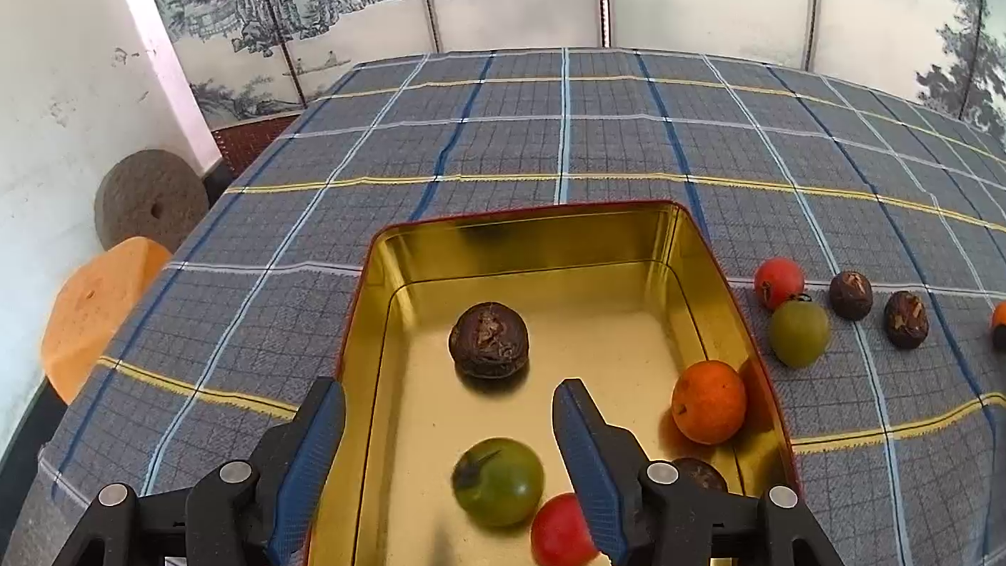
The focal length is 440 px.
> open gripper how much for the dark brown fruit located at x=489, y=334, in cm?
3.9 cm
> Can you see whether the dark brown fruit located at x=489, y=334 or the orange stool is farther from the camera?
the orange stool
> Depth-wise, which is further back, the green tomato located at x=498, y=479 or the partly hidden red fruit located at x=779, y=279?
the partly hidden red fruit
